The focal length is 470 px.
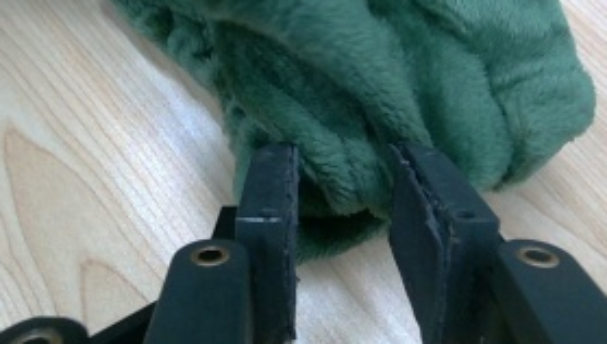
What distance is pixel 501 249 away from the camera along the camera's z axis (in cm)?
7.0

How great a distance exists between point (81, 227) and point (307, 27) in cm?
9.3

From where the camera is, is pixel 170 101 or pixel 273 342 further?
pixel 170 101

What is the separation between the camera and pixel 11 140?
158 millimetres

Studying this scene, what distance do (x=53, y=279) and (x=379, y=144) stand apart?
104 mm

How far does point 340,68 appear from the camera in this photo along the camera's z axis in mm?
95

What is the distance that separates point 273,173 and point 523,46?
80mm

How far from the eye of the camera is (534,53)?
0.124 meters

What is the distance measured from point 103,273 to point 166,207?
2.6cm

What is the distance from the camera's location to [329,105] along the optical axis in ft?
0.341

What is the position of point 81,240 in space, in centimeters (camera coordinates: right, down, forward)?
(-6.8, 2.1, 14.5)

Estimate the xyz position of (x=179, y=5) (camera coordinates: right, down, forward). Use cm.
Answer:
(-4.0, -5.4, 15.1)

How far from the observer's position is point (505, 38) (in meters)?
0.121

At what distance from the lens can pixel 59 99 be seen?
6.53 inches

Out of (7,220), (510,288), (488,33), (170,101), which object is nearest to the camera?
(510,288)

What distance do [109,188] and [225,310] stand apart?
0.108 m

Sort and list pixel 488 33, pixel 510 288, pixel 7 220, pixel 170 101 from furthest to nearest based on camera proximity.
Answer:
pixel 170 101, pixel 7 220, pixel 488 33, pixel 510 288

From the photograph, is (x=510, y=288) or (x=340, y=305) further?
(x=340, y=305)

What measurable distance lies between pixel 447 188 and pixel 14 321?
0.125 m

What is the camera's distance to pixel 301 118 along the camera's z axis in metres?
0.103

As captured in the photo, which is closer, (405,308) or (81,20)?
(405,308)

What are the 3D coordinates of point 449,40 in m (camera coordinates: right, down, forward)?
(0.038, -0.035, 0.123)

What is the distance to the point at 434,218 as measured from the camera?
0.078 m
